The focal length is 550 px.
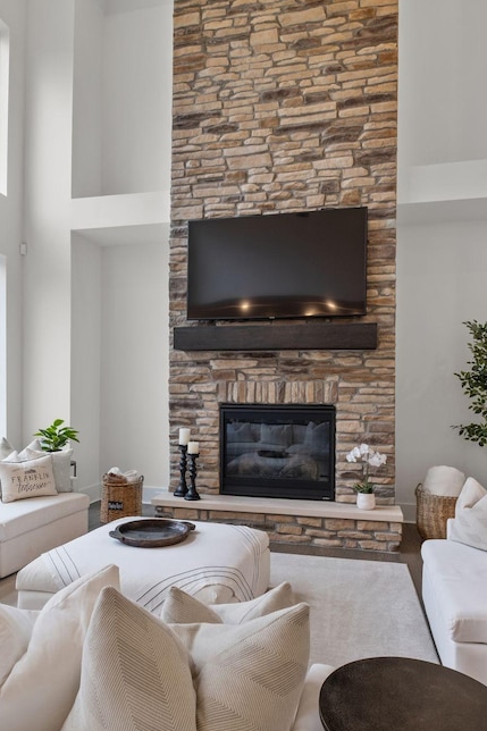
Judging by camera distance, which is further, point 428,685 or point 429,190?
point 429,190

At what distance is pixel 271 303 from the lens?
4.73 metres

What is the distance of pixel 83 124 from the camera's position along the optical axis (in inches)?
227

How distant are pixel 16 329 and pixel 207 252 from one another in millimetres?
2127

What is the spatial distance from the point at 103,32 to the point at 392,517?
19.0 feet

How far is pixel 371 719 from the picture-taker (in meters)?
1.04

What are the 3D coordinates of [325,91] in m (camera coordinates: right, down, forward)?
(0.67, -2.26, 4.75)

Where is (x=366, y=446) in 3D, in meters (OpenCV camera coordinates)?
(0.97, 0.65, 4.36)

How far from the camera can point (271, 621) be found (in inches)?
35.6

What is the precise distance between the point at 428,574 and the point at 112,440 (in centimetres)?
408

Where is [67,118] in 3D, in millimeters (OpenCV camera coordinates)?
(-1727, -2404, 5549)

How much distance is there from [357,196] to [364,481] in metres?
2.32

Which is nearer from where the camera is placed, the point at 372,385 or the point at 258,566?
the point at 258,566

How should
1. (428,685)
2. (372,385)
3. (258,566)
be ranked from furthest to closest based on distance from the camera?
(372,385) → (258,566) → (428,685)

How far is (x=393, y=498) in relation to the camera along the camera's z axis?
440 centimetres

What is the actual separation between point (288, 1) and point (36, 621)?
17.5 feet

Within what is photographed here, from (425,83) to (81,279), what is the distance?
3776mm

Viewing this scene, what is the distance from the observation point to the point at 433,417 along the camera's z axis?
5.16 meters

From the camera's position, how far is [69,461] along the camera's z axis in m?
4.32

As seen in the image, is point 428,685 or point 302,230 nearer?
point 428,685

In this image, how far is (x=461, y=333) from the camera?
5.15m

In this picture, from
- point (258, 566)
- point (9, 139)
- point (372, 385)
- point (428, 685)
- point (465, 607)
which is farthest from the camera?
point (9, 139)

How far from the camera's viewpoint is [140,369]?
5973 mm
